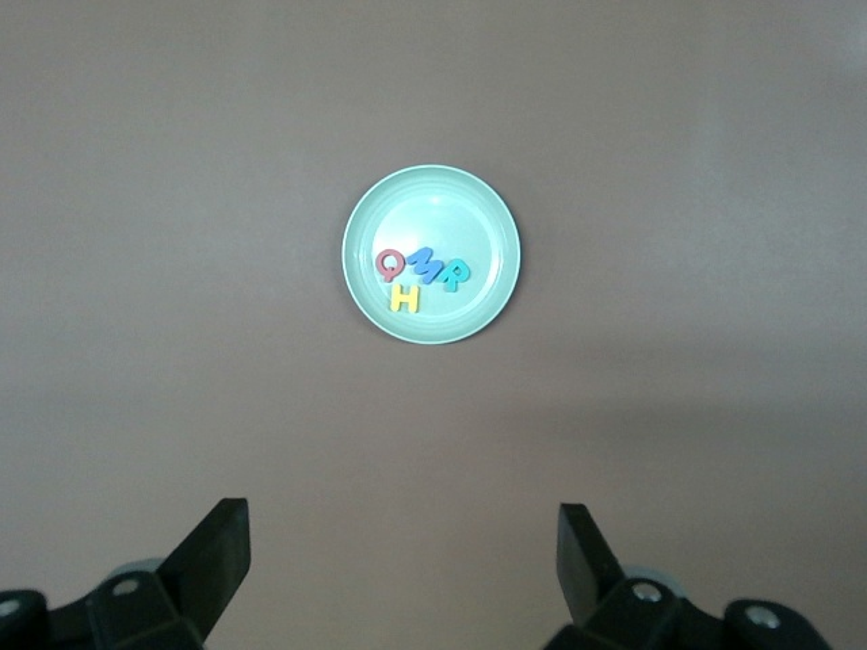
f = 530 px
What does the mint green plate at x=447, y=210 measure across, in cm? 20.1 centimetres
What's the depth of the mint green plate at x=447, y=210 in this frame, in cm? 60.0 centimetres
